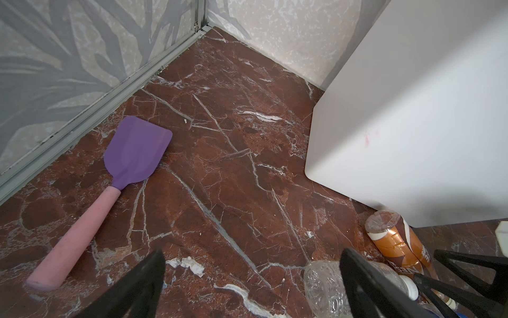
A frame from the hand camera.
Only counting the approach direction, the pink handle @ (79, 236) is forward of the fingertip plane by 8 centimetres.
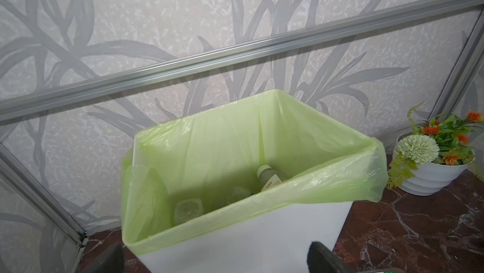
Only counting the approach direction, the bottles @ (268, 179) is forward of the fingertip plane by 28 centimetres.
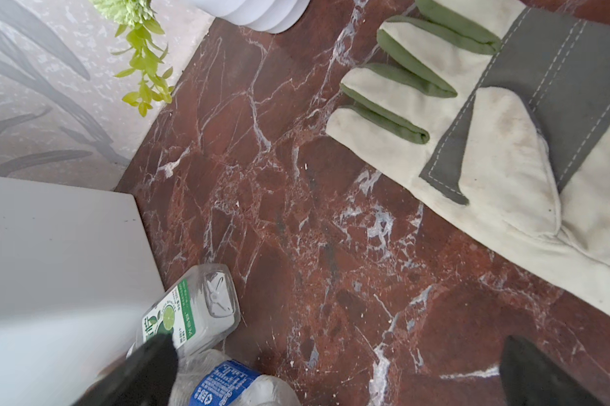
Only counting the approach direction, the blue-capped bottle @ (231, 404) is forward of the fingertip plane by 9 centimetres.
